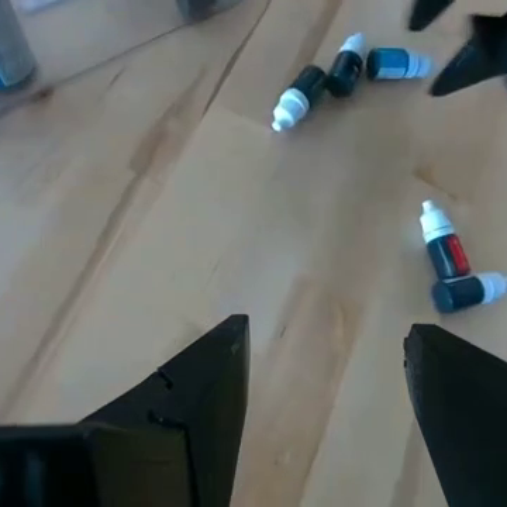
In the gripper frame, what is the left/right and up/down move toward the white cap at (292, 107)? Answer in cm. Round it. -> The alignment correction needed for the white cap at (292, 107) in the end effector's frame is 1 centimeter to the left and 5 centimeters up.
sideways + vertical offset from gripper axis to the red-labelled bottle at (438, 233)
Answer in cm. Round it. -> You'd move 7 centimeters to the right and 2 centimeters down.
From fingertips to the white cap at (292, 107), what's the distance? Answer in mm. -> approx 193 millimeters
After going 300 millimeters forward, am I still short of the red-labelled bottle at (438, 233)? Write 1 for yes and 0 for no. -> 0
